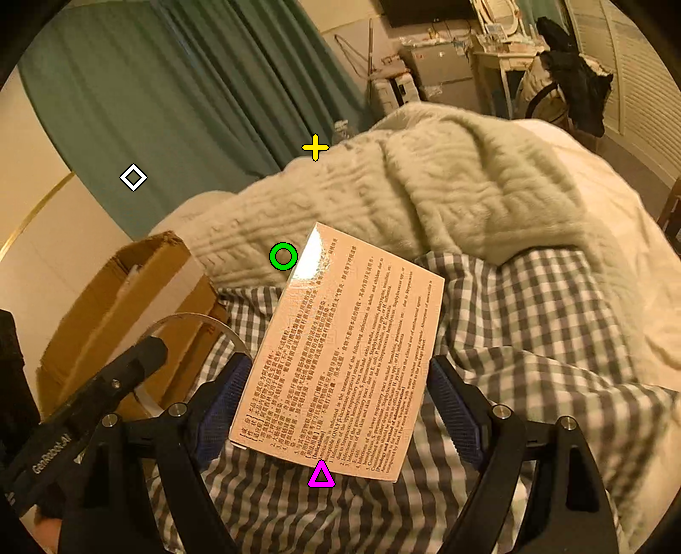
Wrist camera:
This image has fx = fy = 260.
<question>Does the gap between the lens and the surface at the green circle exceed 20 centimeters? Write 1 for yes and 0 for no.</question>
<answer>1</answer>
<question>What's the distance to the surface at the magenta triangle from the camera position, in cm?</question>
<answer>about 20.1 centimeters</answer>
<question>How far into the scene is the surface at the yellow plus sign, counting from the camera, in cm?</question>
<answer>about 216.5 centimeters</answer>
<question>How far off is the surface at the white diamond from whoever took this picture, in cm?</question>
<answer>about 88.0 centimeters</answer>
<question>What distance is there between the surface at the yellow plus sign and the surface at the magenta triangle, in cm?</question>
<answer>about 244.8 centimeters</answer>
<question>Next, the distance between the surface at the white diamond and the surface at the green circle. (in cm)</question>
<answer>about 117.6 centimeters</answer>
